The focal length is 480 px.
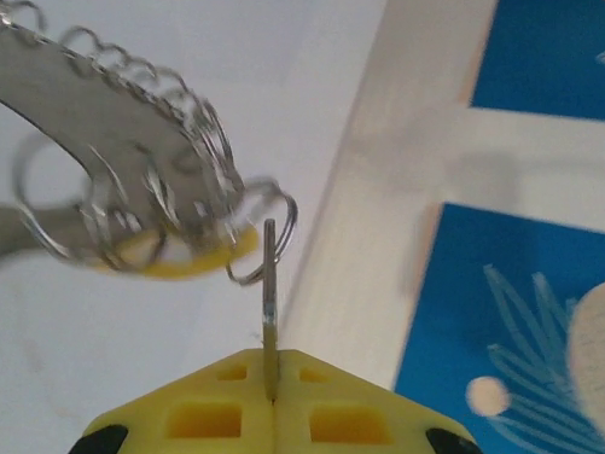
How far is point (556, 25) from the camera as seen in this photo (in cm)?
57.3

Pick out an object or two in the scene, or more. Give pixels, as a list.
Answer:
- hoop [65, 83]
- thin metal strip [269, 277]

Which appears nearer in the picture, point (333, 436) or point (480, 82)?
point (333, 436)

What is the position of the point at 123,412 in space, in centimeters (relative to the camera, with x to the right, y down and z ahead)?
(-2.5, 2.6, 6.7)

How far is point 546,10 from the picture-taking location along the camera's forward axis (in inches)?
22.92

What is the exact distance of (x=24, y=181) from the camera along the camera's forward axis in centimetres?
21.2

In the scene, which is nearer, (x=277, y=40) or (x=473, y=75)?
(x=277, y=40)

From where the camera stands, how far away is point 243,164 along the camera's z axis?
38.5 cm

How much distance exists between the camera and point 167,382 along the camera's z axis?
355mm

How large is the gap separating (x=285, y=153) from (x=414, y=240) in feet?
0.631

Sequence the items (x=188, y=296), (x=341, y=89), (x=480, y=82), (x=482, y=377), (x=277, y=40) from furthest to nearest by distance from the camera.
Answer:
(x=480, y=82)
(x=341, y=89)
(x=482, y=377)
(x=277, y=40)
(x=188, y=296)

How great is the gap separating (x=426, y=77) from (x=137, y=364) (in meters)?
0.482

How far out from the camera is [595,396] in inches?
17.92

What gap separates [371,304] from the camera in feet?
1.771

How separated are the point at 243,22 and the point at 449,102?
0.331 metres

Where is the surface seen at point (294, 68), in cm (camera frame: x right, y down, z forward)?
(-0.8, -14.4, 42.5)

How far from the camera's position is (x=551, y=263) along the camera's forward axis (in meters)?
0.499

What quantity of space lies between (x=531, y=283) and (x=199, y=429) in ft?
1.617
